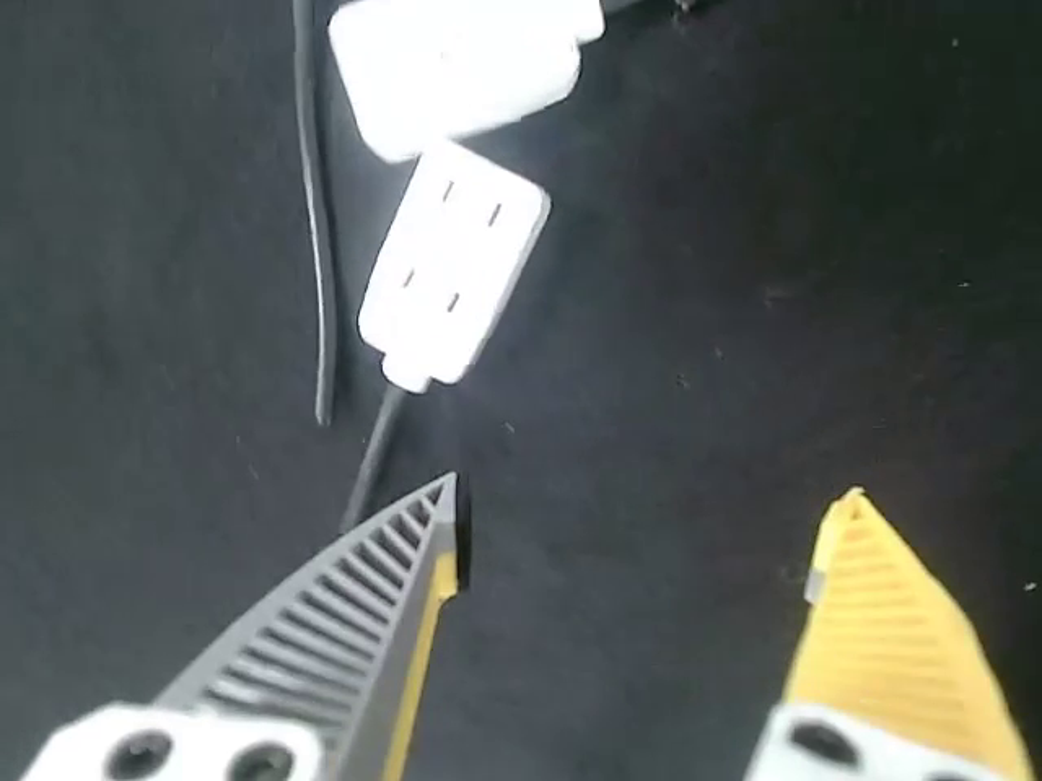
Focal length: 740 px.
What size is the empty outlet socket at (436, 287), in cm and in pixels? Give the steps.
Actual span ≈ 5.9 cm
Edges: (391, 382), (495, 165)
Apparent span = sqrt((495 - 391)^2 + (382 - 165)^2) = 241 px
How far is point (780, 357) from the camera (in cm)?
17.7
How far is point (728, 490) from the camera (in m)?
0.19
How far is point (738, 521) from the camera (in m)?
0.19
